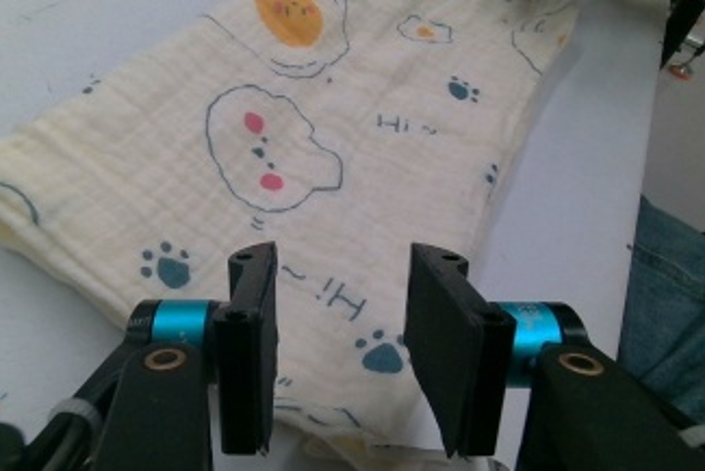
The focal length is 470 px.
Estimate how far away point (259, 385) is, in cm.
7.3
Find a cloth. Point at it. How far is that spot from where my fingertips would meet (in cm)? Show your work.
Where the fingertips would meet: at (337, 291), depth ≈ 11.4 cm
Cloth: at (293, 163), depth ≈ 18.0 cm
Ahead = object depth - fingertip depth = 18.0 - 11.4 = 6.6 cm
Right of the fingertips ≈ -1.1 cm
Down from the fingertips ≈ -4.4 cm
Total distance = √(ahead² + right² + down²) = √(6.6² + (-1.1)² + (-4.4)²) = 8.0 cm
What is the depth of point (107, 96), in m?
0.154
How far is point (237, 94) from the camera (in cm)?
17.9
